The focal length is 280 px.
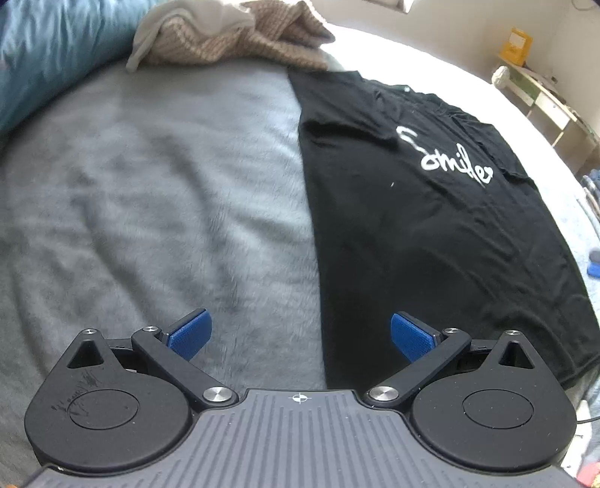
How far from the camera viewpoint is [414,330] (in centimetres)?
11.5

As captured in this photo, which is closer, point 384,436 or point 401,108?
point 384,436

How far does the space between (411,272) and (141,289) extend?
0.21 meters

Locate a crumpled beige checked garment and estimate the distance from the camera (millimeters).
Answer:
(240,38), 406 millimeters

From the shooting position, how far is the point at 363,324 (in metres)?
0.20

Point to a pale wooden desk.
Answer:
(544, 98)

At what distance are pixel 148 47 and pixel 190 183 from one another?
1.115 feet

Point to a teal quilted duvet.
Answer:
[49,53]

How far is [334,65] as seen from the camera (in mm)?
480

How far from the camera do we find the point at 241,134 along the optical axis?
0.955 ft

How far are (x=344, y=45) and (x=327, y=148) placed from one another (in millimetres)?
545

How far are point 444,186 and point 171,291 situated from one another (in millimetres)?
309

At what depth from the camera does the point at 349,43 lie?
2.096 feet

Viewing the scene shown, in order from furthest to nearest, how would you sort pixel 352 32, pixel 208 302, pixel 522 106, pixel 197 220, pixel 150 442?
pixel 522 106
pixel 352 32
pixel 197 220
pixel 208 302
pixel 150 442

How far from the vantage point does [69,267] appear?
0.17m

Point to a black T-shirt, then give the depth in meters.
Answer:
(431, 244), 0.248 meters

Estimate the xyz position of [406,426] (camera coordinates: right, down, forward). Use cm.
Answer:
(2.3, 3.9, 5.0)

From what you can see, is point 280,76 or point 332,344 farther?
point 280,76

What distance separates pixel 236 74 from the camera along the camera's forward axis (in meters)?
0.38

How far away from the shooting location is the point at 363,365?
180mm

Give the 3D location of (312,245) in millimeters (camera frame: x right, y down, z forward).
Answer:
(9, -1, 226)
